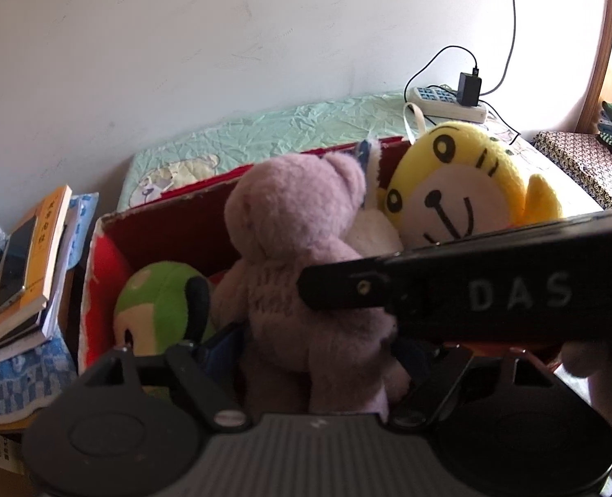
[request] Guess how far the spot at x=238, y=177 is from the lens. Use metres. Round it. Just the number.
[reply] 0.20
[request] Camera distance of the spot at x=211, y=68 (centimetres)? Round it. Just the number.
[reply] 47
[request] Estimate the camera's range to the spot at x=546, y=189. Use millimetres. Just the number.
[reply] 128
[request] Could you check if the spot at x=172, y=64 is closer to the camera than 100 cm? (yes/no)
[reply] yes
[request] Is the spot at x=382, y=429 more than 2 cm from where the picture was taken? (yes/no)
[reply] yes
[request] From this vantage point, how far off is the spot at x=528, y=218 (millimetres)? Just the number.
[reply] 140
